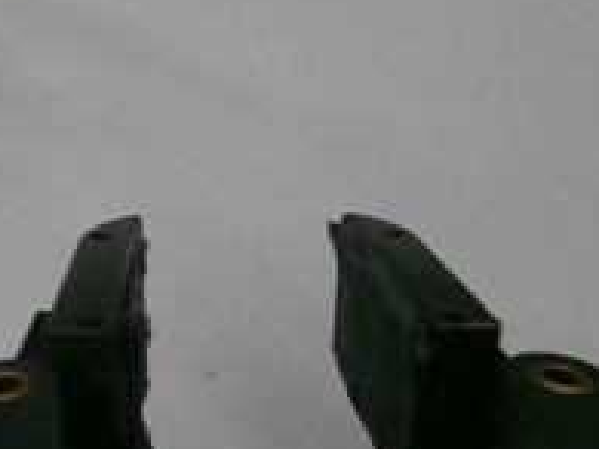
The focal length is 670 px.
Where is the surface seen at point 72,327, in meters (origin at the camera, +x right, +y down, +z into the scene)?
(-0.025, 0.011, 0.071)

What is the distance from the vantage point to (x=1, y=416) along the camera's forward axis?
0.060 meters

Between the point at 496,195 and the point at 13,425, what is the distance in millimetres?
189

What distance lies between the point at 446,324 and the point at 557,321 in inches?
5.48

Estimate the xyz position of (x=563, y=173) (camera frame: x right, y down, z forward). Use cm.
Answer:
(8.3, -1.6, 23.1)

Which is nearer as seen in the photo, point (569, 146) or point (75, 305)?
point (75, 305)

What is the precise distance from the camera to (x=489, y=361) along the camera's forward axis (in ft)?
0.247

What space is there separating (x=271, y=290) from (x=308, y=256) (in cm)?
1.6

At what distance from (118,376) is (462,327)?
0.121 feet

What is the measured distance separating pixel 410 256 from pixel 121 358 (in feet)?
0.129

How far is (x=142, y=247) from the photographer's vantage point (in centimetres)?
9.7

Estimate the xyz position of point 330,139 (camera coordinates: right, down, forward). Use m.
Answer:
(0.010, -0.029, 0.233)

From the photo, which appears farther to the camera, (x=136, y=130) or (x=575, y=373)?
(x=136, y=130)

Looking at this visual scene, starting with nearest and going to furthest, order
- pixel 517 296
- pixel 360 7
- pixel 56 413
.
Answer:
pixel 56 413 → pixel 517 296 → pixel 360 7

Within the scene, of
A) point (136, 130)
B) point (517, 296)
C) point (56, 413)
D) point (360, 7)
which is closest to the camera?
point (56, 413)

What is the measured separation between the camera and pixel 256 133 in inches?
9.15

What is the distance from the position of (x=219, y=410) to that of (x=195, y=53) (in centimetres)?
13.9

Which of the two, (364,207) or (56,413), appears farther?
(364,207)

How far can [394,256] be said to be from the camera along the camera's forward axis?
8.9cm

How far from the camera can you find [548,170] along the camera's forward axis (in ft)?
0.758

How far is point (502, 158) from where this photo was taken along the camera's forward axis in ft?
0.765

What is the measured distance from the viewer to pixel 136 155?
0.224 m

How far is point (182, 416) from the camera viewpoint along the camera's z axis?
175 millimetres
